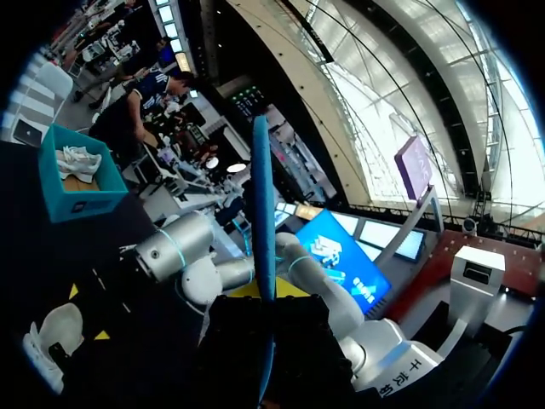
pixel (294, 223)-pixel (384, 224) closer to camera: pixel (384, 224)
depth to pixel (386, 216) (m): 4.40
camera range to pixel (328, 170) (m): 6.07
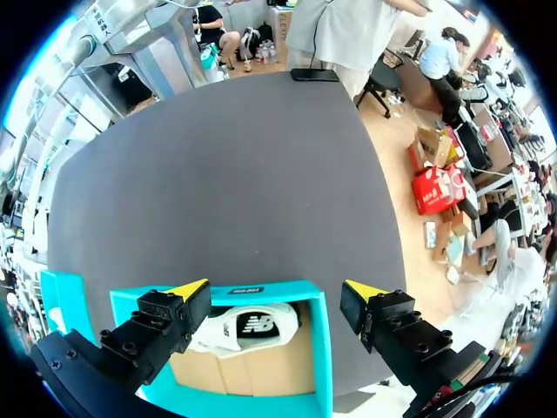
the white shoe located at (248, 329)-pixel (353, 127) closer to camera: white shoe located at (248, 329)
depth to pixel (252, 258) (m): 0.36
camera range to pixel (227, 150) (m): 0.42
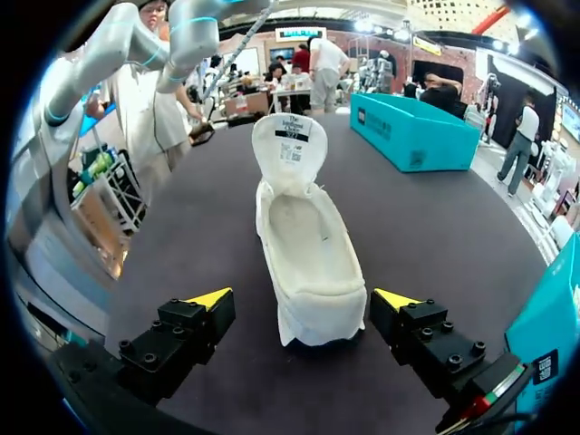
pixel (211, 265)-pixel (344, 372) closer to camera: pixel (344, 372)
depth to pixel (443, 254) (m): 0.24
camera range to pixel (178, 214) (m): 0.35
